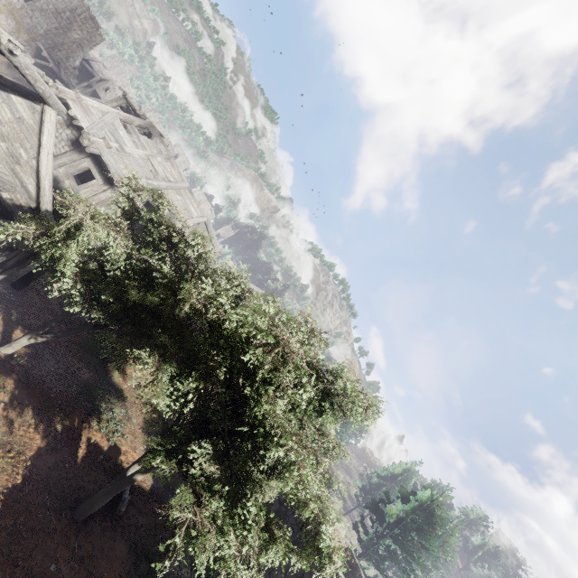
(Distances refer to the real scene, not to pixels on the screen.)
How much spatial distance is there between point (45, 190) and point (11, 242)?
2.66 metres

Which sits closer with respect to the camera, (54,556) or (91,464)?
(54,556)

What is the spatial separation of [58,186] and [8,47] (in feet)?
22.1

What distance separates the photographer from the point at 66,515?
7.43m

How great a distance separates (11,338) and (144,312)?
6.36 m

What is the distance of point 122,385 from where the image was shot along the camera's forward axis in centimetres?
1499

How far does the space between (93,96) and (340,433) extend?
6515 centimetres

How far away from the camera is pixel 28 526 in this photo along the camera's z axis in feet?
21.5

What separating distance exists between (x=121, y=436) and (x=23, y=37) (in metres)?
31.5

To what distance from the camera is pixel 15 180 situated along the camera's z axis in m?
10.9

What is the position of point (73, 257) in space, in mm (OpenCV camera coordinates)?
(-6283, -909, 8430)

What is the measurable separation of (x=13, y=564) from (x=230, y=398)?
17.6ft

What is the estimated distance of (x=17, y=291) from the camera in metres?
13.2

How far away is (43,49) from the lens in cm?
2378

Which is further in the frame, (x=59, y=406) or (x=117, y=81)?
(x=117, y=81)

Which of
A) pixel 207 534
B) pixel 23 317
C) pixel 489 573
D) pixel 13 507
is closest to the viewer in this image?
pixel 207 534

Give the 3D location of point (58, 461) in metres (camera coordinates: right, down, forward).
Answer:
(-6.76, 5.06, 8.46)

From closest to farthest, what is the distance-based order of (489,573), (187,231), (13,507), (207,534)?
(207,534) < (13,507) < (187,231) < (489,573)

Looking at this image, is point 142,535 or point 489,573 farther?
point 489,573

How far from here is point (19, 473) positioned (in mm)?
7168

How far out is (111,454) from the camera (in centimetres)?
1040

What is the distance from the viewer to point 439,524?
20.9 m

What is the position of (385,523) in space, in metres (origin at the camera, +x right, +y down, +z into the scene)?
(7.02, 17.11, 21.09)
